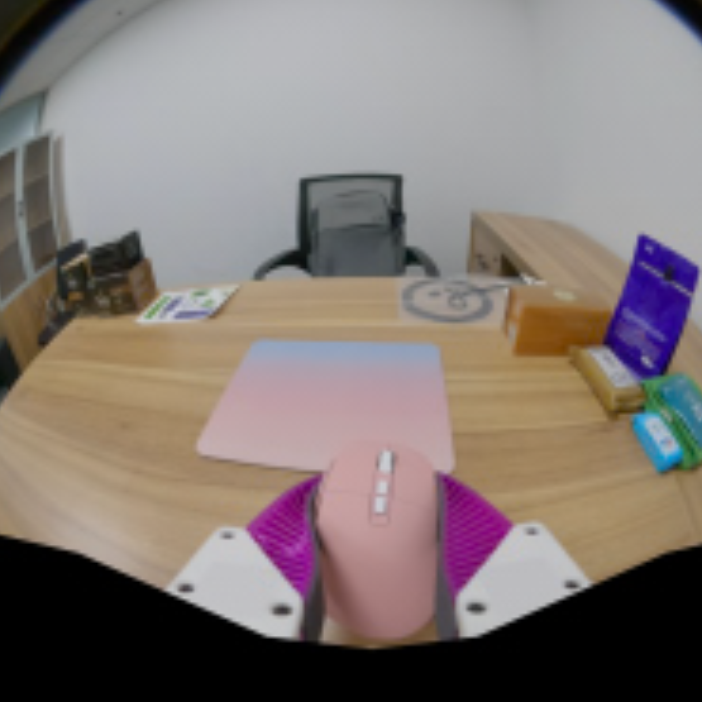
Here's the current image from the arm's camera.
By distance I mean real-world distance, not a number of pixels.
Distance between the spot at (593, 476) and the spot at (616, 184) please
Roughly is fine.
~1140 millimeters
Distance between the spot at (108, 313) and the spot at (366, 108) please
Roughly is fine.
~1435 millimeters
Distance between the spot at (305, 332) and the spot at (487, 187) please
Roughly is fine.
~1457 millimeters
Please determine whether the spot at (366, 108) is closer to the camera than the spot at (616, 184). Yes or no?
No
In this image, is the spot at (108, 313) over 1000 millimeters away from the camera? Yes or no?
No
